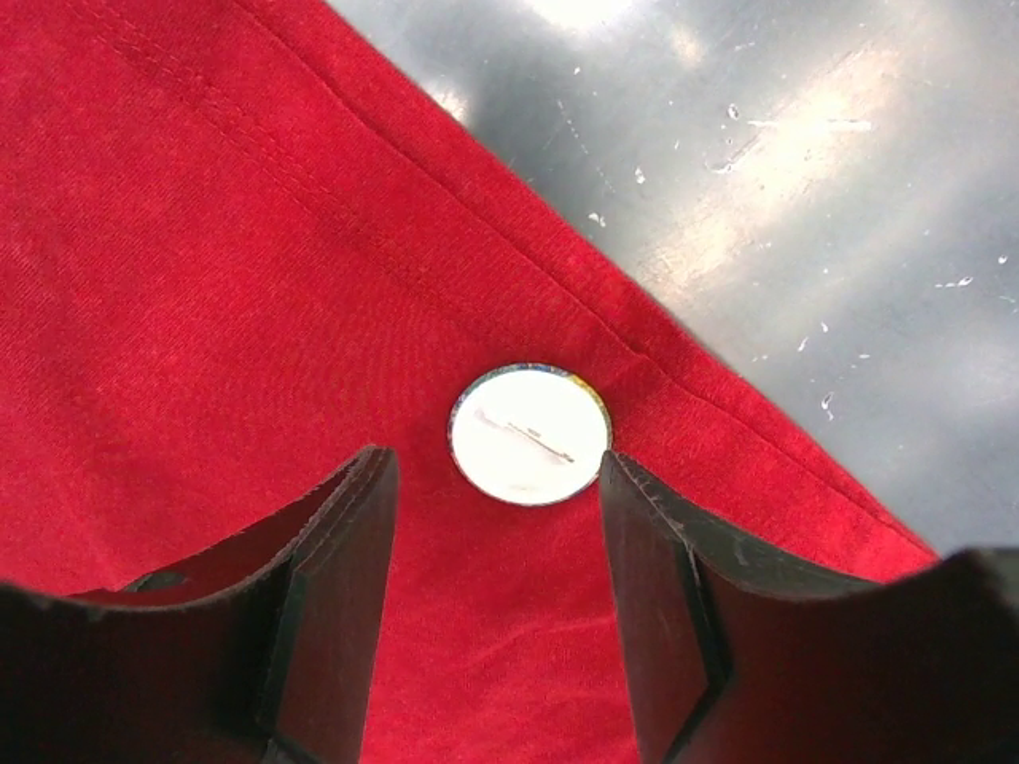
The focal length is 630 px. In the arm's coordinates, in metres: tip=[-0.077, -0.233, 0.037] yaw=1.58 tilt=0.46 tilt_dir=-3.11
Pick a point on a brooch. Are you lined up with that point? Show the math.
Brooch: at (527, 436)
Spot straight below the gripper: (498, 426)
Gap right in the picture ≈ 0.008 m
Gap up in the picture ≈ -0.003 m
Picture right, in the arm's axes = (cos(yaw), sin(yaw)) = (cos(1.58), sin(1.58)) = (-0.009, 1.000)
Picture up, in the arm's axes = (-sin(yaw), cos(yaw)) = (-1.000, -0.009)
Move = gap right × picture right + gap up × picture up = 0.008 × (-0.009, 1.000) + (-0.003) × (-1.000, -0.009) = (0.003, 0.008) m
Goal = tip + move = (-0.077, -0.233) + (0.003, 0.008) = (-0.074, -0.225) m
Length of the move = √(0.003² + 0.008²) = 0.009 m
Lined up (within 0.02 m)? 0.009 < 0.02, so yes
